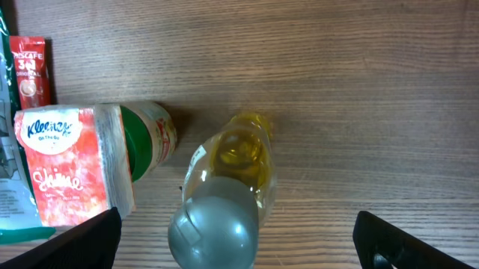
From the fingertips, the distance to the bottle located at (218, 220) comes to 2.1cm.
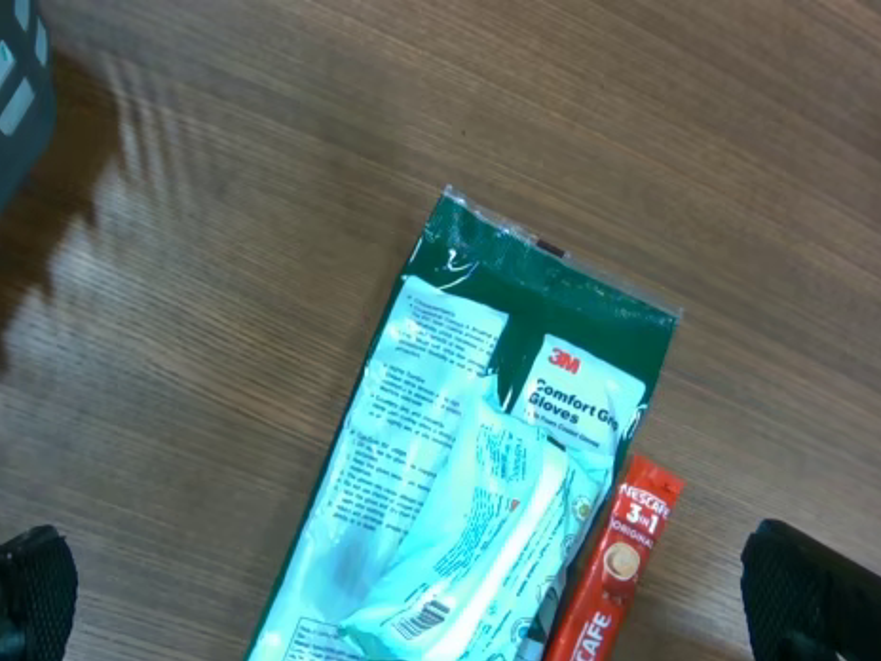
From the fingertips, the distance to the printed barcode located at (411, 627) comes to 16.5cm.
